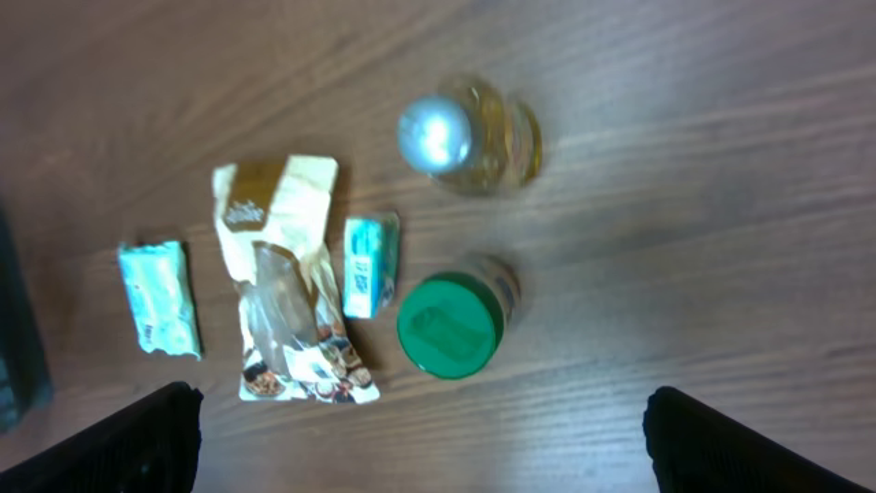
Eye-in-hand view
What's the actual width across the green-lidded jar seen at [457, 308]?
Approx. 6.2 centimetres
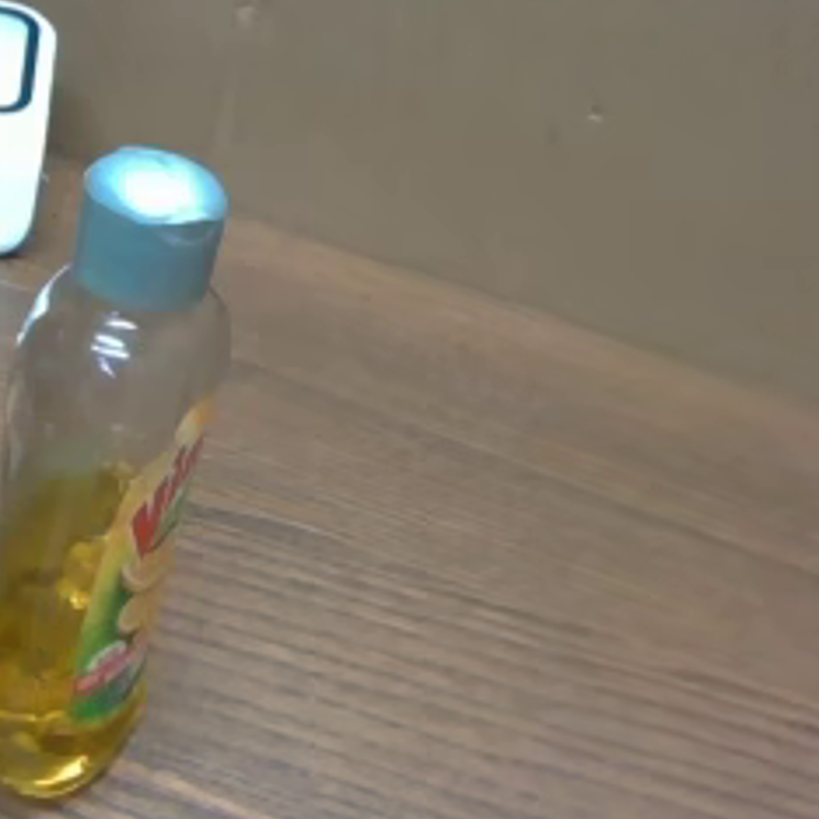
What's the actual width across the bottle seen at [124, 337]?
Approx. 3.9 centimetres
